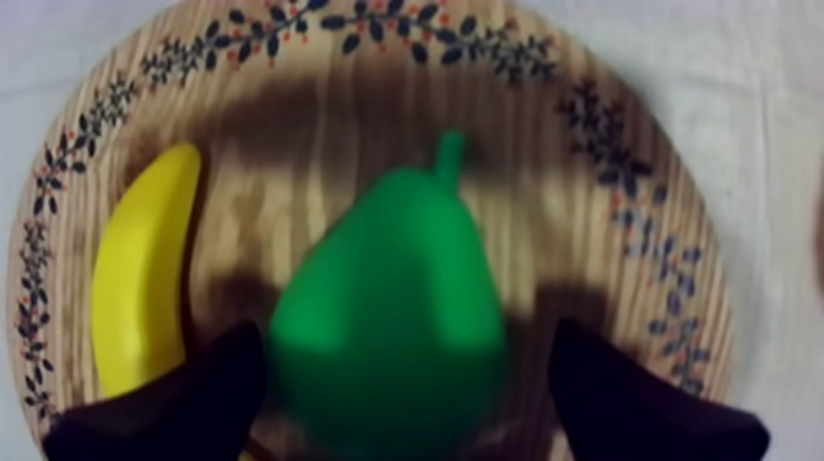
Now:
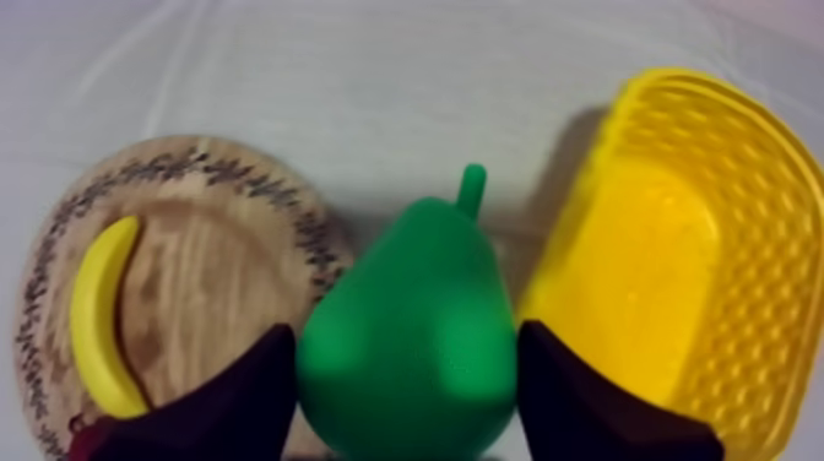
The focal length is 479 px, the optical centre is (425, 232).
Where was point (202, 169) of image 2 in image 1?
[320, 25]
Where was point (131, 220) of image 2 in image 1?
[182, 151]
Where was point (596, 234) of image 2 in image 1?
out of view
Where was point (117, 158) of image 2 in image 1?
[134, 42]
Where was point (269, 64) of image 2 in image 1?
out of view
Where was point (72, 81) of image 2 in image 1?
out of view
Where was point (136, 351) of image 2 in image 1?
hidden
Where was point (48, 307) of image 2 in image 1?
[57, 346]
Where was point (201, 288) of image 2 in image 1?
hidden
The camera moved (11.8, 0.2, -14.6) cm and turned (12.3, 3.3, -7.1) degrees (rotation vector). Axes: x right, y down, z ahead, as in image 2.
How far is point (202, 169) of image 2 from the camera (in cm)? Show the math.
Match in image 1: (320, 25)
Lens distortion: too large to triangulate
Depth by eye ≈ 30.2 cm
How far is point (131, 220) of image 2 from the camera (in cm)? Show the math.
Match in image 1: (182, 151)
Lens distortion: too large to triangulate
Depth by eye ≈ 28.6 cm
